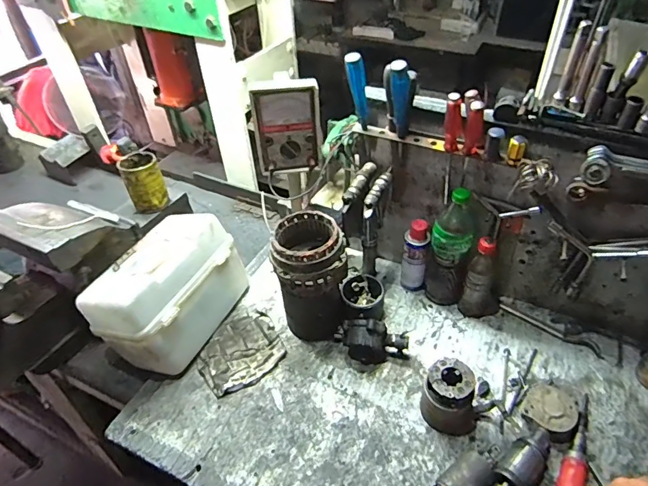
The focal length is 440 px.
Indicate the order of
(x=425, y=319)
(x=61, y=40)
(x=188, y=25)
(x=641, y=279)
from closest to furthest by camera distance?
(x=641, y=279), (x=425, y=319), (x=188, y=25), (x=61, y=40)

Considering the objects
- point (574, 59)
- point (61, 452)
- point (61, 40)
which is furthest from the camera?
point (61, 452)

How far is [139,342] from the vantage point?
754 millimetres

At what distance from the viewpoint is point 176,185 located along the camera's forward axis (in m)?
1.335

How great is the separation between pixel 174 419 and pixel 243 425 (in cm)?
12.3

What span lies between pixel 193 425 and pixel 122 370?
0.212m

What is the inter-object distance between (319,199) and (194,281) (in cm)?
68.4

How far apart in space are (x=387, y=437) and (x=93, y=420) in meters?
0.898

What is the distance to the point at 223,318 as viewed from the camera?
35.85 inches

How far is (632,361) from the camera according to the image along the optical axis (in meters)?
0.788

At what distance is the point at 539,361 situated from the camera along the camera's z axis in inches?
31.59

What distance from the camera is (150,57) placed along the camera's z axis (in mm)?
1430

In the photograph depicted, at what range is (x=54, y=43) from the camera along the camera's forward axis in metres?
1.411

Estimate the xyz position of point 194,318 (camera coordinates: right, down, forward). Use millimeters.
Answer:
(-244, 142, 838)

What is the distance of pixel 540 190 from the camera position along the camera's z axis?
68.3cm

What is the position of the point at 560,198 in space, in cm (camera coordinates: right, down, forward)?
(39.6, -7.4, 70.7)

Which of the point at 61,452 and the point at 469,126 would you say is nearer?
the point at 469,126

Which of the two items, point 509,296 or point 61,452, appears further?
point 61,452

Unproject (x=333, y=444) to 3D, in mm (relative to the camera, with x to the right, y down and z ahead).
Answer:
(17, 333, 717)

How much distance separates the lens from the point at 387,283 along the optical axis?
38.46 inches

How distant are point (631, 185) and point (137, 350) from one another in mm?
842

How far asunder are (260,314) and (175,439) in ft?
0.916

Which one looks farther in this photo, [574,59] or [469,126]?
[469,126]
